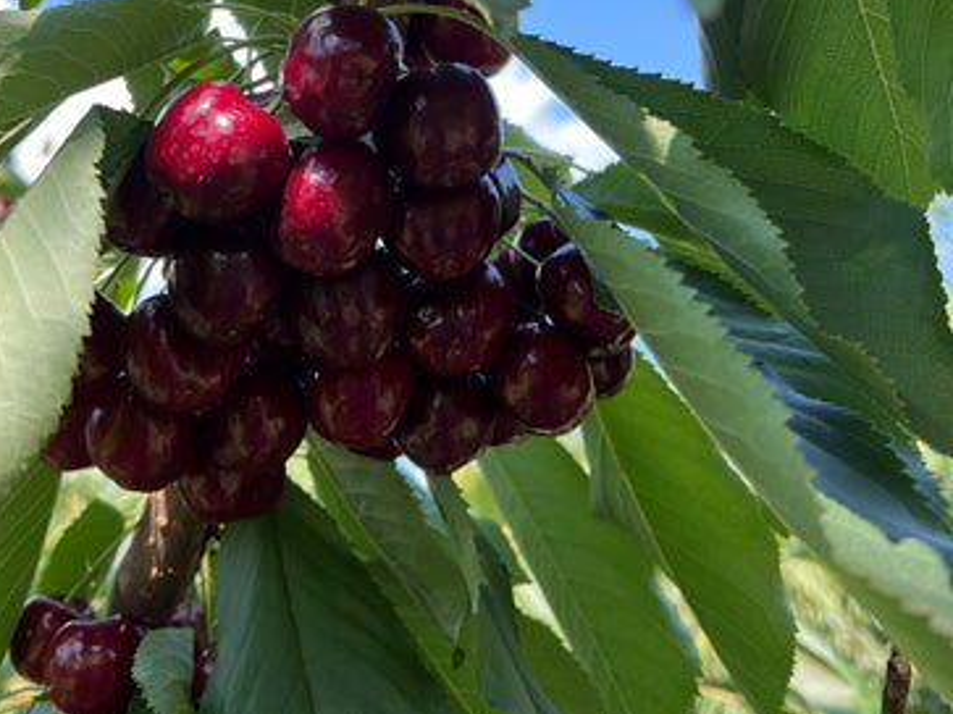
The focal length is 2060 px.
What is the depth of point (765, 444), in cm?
31.2
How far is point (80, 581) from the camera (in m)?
0.536
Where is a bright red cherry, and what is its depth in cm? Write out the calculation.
Position in the image: (216, 153)
Endpoints: (166, 111), (271, 195)
Size in pixels = √((271 - 166)² + (195 - 111)²) = 134 px
Real size ≈ 2.5 cm
Depth = focal length × real size / size in pixels = 2060 × 2.5 / 134 = 38.4 cm
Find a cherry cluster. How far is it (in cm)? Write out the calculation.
Position in the image: (332, 279)
Endpoints: (43, 452), (510, 174)
Size in pixels = √((510 - 43)² + (452 - 174)²) = 543 px
Real size ≈ 10.5 cm
Depth = focal length × real size / size in pixels = 2060 × 10.5 / 543 = 39.8 cm
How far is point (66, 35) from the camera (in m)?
0.383
